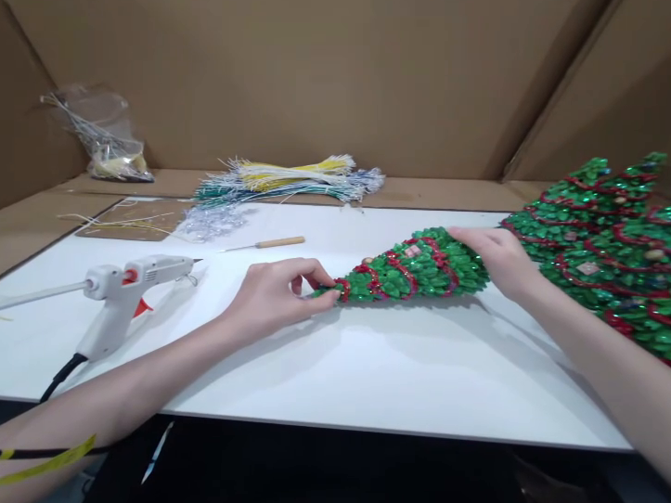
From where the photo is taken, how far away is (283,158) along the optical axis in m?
0.956

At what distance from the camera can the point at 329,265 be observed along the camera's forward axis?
1.285ft

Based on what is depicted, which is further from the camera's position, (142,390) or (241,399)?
(241,399)

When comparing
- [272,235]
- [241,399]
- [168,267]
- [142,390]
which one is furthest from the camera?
[272,235]

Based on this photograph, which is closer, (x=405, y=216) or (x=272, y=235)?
(x=272, y=235)

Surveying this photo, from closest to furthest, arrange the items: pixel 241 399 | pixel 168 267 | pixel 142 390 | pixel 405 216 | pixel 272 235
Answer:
1. pixel 142 390
2. pixel 241 399
3. pixel 168 267
4. pixel 272 235
5. pixel 405 216

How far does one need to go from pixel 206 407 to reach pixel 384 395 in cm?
14.3

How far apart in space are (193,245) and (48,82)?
0.555 meters

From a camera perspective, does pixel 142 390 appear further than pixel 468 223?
No

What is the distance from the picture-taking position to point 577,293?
0.364 metres

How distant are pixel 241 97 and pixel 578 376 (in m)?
1.188

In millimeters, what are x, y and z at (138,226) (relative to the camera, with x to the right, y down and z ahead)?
(-312, -52, 421)

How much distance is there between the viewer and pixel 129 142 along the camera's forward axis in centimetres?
54.3

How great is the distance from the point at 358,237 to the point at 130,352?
0.335 meters

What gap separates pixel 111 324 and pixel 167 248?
175 millimetres

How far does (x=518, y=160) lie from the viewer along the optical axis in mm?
636

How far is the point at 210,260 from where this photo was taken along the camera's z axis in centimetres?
37.8

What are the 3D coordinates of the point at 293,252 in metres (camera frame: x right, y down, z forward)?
(-0.061, 0.001, 0.411)

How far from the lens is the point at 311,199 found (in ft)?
1.759

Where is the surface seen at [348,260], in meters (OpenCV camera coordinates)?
(0.016, 0.014, 0.404)

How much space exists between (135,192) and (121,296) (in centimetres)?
41.7

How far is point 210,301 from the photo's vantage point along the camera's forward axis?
327mm

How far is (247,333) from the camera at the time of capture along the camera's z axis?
0.242 meters
